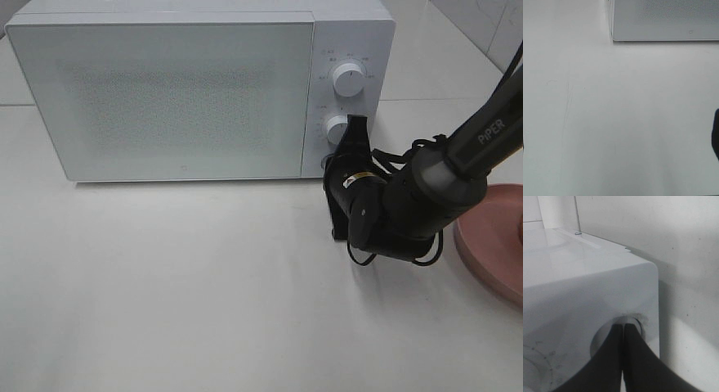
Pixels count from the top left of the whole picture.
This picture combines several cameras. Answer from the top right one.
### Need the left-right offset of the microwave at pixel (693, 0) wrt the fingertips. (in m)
0.14 meters to the right

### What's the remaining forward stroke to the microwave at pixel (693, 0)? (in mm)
366 millimeters

